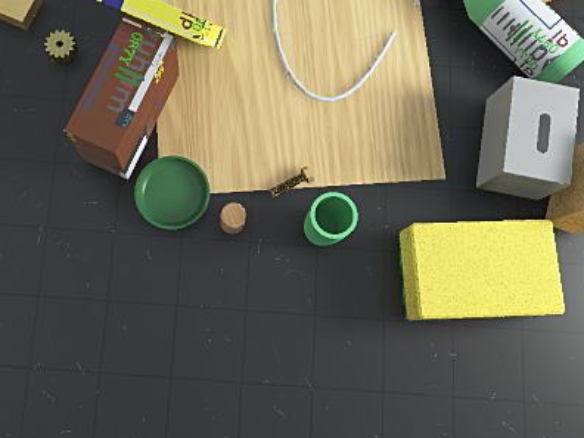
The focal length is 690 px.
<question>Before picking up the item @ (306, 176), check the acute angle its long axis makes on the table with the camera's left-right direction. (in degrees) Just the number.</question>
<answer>29</answer>
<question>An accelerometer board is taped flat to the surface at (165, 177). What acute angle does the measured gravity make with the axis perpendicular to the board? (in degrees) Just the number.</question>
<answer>0</answer>
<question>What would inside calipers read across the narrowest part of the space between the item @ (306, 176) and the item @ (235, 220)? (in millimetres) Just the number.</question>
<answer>29</answer>
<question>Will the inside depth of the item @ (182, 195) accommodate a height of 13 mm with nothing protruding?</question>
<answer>no</answer>
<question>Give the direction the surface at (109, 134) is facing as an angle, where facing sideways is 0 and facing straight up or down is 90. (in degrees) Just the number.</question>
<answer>90</answer>
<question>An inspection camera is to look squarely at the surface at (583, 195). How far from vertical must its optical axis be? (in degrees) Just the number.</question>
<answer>89</answer>
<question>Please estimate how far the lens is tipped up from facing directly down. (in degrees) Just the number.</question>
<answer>12</answer>
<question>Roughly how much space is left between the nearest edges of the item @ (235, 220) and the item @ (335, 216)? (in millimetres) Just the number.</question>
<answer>47</answer>
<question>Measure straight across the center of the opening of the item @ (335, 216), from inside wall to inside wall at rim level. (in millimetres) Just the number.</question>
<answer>29</answer>
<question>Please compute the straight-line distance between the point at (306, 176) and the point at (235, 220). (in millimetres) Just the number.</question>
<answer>74</answer>
